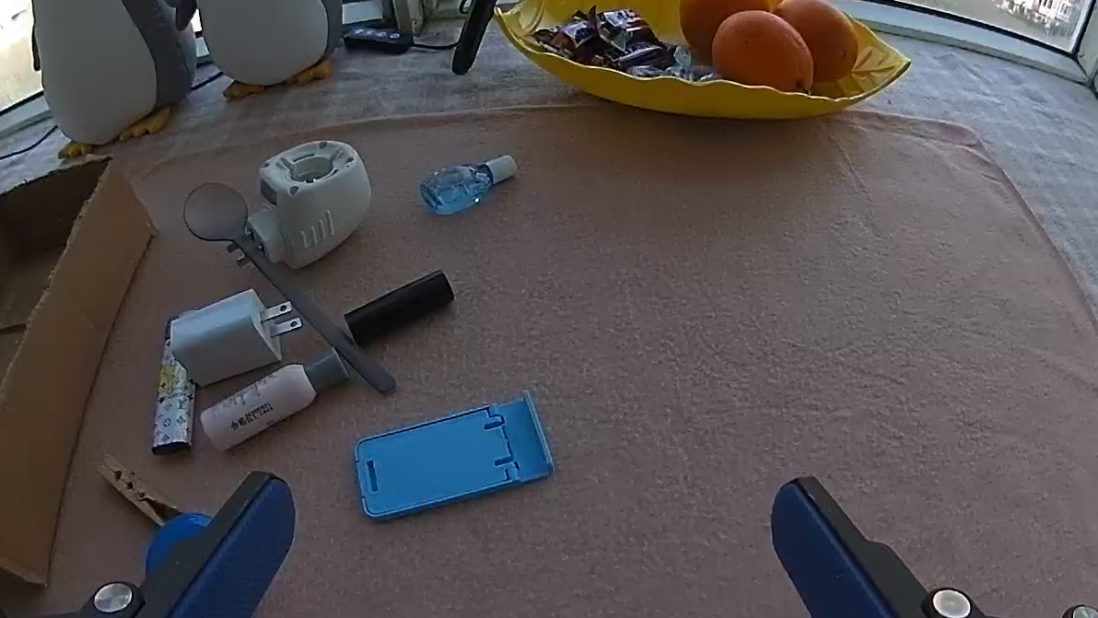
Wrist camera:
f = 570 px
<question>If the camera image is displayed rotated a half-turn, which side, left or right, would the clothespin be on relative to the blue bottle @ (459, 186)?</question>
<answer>right</answer>
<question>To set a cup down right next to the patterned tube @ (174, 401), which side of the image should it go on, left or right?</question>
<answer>left</answer>
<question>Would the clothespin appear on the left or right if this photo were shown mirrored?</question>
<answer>right</answer>
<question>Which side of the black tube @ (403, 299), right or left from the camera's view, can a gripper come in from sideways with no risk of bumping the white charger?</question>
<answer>right</answer>
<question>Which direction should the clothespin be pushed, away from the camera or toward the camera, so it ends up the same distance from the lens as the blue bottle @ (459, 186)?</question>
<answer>away from the camera</answer>
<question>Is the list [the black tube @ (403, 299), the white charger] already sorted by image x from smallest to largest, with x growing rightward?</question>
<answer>no</answer>
